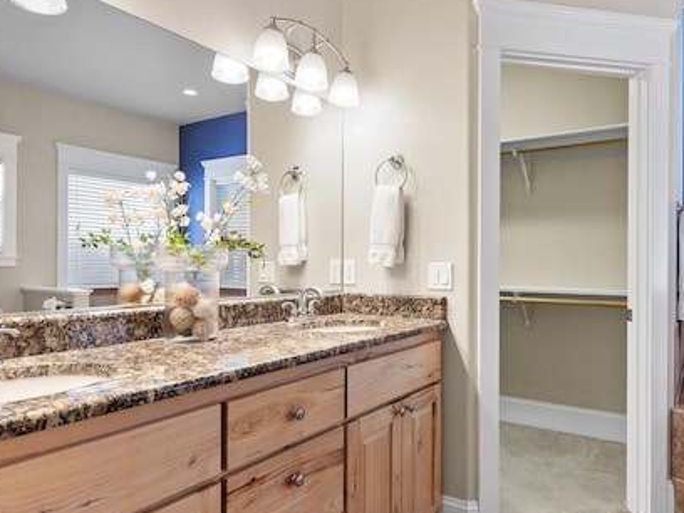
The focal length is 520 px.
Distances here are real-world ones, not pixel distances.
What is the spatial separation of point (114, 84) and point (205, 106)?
13.5 inches

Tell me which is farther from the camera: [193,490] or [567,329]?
[567,329]

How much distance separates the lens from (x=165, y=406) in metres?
1.05

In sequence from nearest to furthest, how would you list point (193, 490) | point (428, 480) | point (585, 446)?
point (193, 490), point (428, 480), point (585, 446)

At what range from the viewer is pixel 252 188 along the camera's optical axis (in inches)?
82.8

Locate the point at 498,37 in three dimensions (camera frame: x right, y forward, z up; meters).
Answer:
(0.64, 2.10, 0.88)

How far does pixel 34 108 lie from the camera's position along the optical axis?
152 centimetres

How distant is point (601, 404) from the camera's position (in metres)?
3.19

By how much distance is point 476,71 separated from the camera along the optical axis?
210 centimetres

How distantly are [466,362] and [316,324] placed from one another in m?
0.63

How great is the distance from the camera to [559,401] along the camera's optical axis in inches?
132

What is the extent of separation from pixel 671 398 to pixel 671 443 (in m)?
0.20

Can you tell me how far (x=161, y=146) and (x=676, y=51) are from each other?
2288mm

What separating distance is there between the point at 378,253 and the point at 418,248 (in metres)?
0.17

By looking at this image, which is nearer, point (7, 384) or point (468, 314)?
point (7, 384)

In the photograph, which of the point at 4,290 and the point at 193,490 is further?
the point at 4,290

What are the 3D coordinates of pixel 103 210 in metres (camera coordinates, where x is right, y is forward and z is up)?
(-0.71, 1.64, 0.13)

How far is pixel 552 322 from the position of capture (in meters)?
3.40

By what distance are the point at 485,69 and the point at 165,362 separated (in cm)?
164

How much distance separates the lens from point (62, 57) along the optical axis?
1580 mm

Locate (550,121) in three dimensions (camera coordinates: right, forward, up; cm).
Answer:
(139, 339, 89)

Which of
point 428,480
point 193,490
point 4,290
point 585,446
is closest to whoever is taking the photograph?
point 193,490

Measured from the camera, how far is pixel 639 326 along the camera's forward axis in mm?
2169
